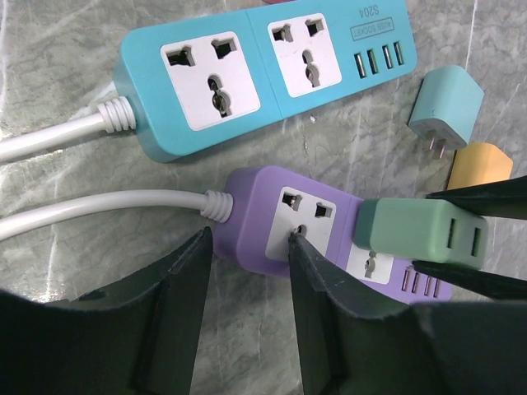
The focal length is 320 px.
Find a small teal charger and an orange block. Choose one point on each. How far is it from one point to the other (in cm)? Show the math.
Small teal charger: at (445, 107), depth ≈ 20.7 cm
Orange block: at (482, 164), depth ≈ 23.3 cm
Difference in the image plane ≈ 5.4 cm
Depth difference = 23.3 - 20.7 = 2.6 cm
Straight-line distance = sqrt(difference in the image plane^2 + depth difference^2) = sqrt(5.4^2 + 2.6^2) = 6.0 cm
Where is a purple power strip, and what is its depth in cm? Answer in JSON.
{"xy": [255, 206], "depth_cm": 14.0}
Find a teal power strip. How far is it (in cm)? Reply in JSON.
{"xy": [247, 74], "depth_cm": 13.6}
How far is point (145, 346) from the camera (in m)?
0.068
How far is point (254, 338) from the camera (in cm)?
17.7
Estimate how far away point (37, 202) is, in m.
0.128
